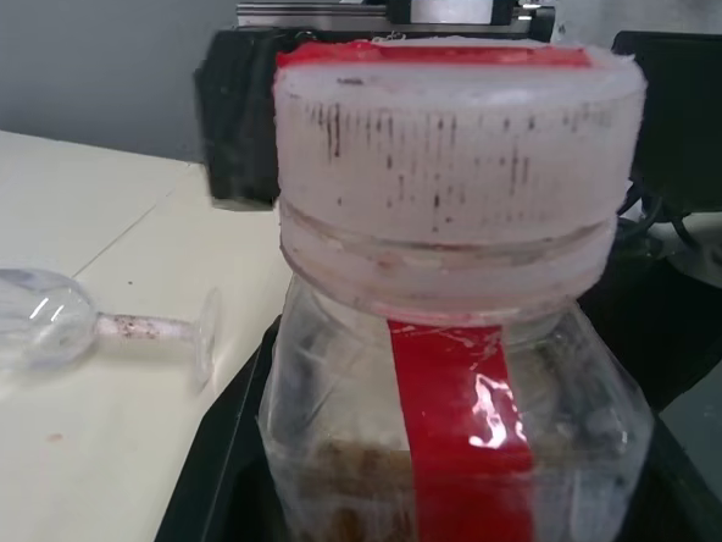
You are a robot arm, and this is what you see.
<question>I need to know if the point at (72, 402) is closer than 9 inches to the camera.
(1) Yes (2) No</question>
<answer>(2)</answer>
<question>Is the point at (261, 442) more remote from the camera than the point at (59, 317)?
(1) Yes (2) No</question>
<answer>(2)</answer>
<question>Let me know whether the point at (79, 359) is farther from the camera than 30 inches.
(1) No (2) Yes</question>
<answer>(1)</answer>
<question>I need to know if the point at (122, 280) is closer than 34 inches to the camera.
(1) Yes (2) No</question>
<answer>(1)</answer>
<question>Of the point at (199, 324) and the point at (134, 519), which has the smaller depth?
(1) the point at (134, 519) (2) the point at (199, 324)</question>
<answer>(1)</answer>
